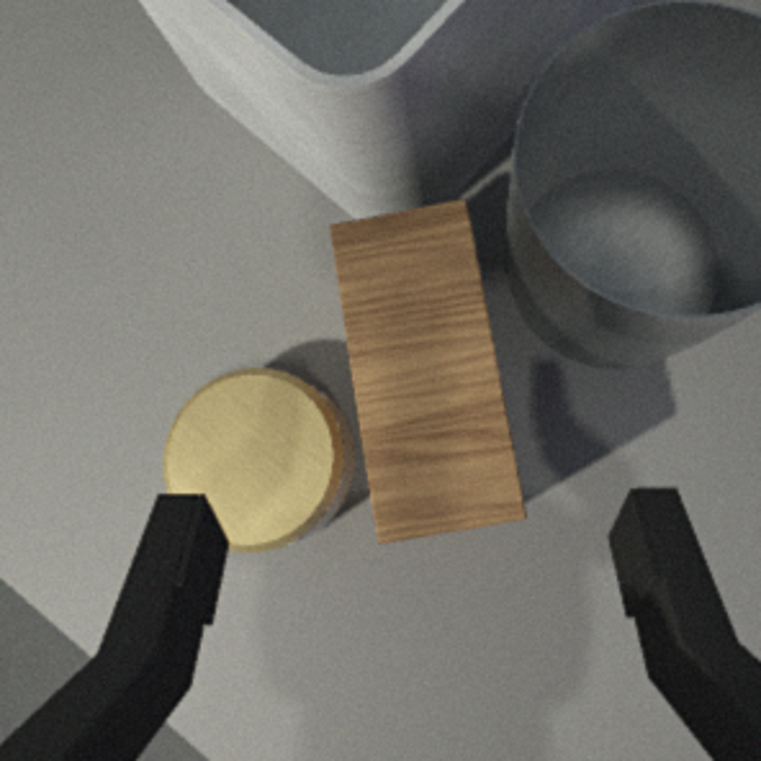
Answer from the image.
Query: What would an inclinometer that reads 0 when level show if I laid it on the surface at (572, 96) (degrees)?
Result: 89
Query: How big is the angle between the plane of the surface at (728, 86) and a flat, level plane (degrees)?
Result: 89
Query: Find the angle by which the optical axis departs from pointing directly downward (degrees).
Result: 13
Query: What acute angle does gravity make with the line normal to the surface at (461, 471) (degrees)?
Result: 0
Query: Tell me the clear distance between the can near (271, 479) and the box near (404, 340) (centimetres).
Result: 1.7
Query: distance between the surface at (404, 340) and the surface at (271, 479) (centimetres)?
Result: 9.4
